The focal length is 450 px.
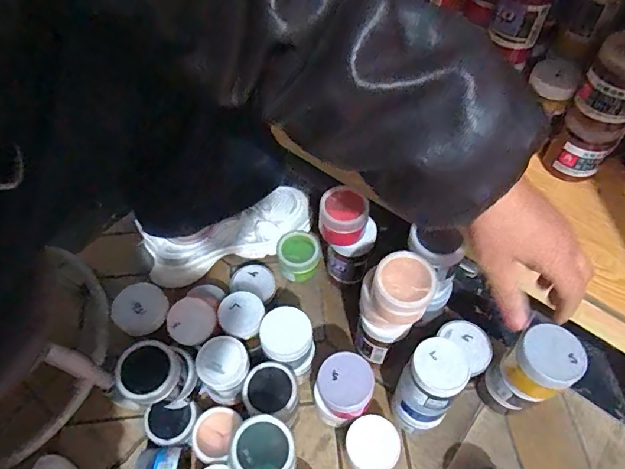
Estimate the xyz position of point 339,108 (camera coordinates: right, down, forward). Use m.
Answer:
(0.018, -0.082, 0.293)

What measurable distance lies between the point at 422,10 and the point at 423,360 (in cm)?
31.1

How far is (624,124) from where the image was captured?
511mm

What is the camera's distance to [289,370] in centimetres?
50.4

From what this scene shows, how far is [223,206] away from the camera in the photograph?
580 millimetres

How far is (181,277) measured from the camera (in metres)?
0.652

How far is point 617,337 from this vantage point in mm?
500

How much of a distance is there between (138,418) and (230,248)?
24.9 centimetres

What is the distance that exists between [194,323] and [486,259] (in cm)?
34.1

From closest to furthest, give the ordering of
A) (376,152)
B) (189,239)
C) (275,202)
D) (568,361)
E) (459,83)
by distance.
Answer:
(459,83) → (376,152) → (568,361) → (189,239) → (275,202)

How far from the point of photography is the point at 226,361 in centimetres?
49.0

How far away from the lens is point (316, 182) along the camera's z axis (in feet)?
2.278

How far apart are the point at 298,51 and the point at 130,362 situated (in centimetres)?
40.8

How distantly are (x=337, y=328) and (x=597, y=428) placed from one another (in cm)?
33.6

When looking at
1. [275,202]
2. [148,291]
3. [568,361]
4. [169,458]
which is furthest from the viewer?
[275,202]

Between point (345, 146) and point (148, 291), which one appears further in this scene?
point (148, 291)

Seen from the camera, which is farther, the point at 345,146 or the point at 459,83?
the point at 345,146

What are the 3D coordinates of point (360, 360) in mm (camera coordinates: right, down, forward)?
(52, 137, 489)

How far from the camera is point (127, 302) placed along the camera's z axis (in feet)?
1.730

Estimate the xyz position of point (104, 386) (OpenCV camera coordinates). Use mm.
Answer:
(-248, 182, 536)

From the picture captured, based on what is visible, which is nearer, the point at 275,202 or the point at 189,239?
the point at 189,239

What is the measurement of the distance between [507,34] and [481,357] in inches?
15.84

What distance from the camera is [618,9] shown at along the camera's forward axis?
50.2 cm
